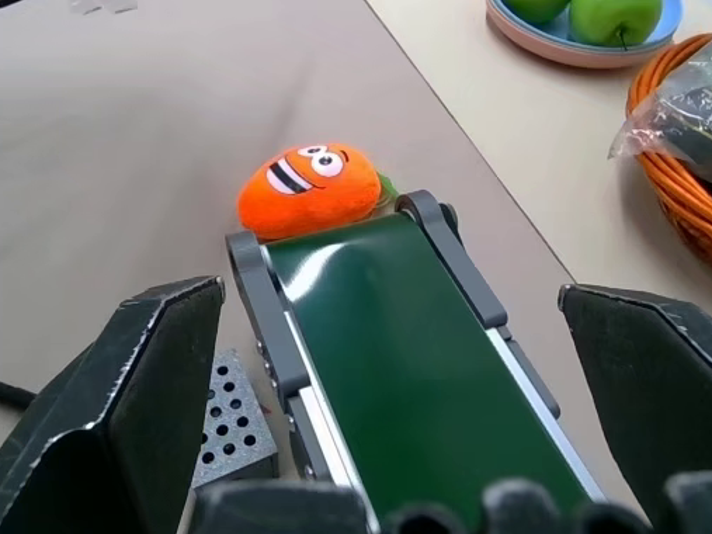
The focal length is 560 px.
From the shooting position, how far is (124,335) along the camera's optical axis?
0.069 metres

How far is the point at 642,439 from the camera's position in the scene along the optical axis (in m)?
0.078

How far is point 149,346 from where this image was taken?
68 millimetres

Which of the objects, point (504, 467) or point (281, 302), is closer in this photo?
point (504, 467)

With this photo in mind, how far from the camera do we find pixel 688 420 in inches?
2.69

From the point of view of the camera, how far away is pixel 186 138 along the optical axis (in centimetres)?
39.4

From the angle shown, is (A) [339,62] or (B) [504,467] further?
(A) [339,62]

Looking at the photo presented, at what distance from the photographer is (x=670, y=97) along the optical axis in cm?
33.2

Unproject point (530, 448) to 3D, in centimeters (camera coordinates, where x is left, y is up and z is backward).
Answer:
(-6.3, -6.5, -19.8)

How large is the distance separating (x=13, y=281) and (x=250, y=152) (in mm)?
170

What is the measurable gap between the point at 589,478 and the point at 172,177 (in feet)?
0.989

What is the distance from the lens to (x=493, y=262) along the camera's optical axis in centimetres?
35.0

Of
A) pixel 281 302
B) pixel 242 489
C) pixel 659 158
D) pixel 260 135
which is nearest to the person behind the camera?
pixel 242 489

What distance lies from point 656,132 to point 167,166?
0.311 metres

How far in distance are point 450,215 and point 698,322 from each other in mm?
208

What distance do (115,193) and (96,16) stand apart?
211 mm

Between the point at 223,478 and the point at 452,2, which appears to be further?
the point at 452,2

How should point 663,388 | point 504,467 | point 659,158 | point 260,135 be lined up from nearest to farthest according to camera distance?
point 663,388, point 504,467, point 659,158, point 260,135

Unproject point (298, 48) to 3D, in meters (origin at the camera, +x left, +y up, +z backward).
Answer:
(0.050, 0.189, -0.476)

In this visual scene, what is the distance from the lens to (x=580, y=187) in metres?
0.400

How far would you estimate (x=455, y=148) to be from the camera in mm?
416

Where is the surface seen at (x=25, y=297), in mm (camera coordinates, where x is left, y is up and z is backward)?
(186, -17, -308)

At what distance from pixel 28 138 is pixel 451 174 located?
0.979 ft
